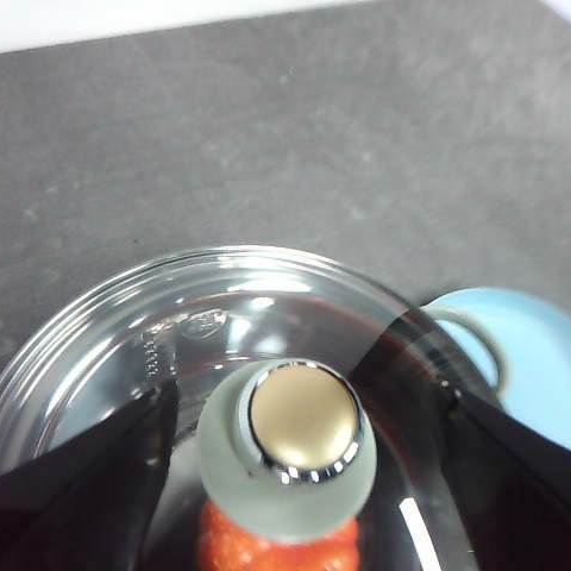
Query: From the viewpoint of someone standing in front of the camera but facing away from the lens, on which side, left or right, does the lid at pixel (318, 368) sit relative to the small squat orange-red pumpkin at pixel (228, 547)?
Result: right
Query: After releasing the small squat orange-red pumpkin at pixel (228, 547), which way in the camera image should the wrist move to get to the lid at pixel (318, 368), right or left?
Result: right
